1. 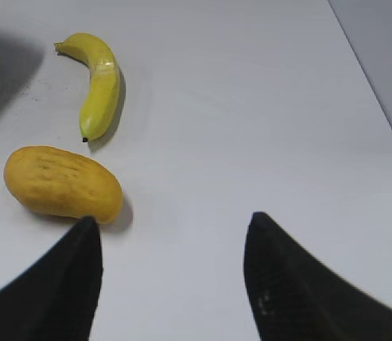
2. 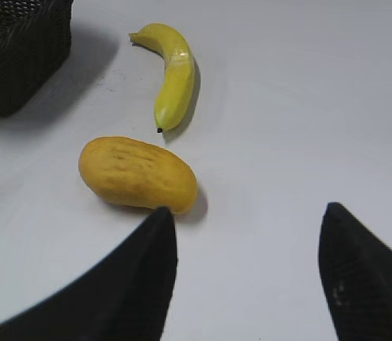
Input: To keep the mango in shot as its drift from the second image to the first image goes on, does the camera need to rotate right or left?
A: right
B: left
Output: B
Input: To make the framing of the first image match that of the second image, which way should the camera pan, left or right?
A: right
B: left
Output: B
